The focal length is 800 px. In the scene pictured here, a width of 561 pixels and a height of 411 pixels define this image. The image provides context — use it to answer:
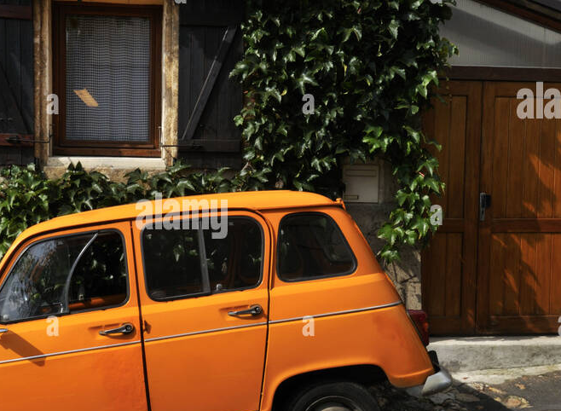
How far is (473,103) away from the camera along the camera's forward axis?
26.3 feet

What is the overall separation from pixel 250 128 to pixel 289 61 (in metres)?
0.66

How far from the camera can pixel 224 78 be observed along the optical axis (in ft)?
23.9

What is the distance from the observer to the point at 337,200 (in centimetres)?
504

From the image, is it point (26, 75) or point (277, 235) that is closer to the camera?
point (277, 235)

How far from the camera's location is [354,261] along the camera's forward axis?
16.3ft

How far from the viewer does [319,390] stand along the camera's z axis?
4.79 m

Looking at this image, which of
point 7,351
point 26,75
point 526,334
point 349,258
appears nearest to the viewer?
point 7,351

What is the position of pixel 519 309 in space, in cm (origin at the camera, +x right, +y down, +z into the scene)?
(231, 102, 808)

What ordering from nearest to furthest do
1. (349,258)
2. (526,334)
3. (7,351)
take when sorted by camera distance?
(7,351) < (349,258) < (526,334)

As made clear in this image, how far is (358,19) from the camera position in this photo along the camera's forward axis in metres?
7.26

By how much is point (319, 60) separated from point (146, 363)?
143 inches

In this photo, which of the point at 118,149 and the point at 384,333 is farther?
the point at 118,149

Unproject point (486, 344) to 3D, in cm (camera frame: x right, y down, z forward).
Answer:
(188, 129, 758)

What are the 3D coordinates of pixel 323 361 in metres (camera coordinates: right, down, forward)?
(0.25, 0.93, 4.76)

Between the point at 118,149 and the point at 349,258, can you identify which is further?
the point at 118,149

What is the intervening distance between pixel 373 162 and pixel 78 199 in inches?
107

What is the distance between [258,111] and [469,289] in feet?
8.91

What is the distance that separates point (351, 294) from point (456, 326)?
3356 mm

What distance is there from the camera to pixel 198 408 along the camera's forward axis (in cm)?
452

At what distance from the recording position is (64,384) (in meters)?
4.28

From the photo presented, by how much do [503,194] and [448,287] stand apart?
1.05 meters

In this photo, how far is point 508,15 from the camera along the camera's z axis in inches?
322
